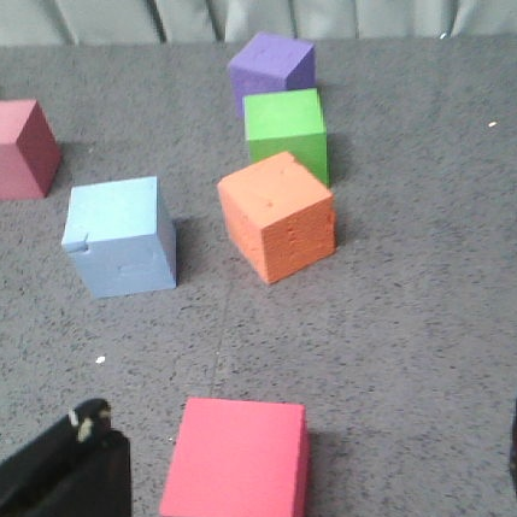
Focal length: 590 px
1. If the two objects switched spots, which would shift right in the camera's view, the red cube located at x=238, y=475 or the notched blue block located at x=118, y=234?
The notched blue block
2. To widen the gap between the notched blue block located at x=118, y=234 and the red cube located at x=238, y=475 by moving only the red cube located at x=238, y=475, should it be shoved right or left in the image?
Right
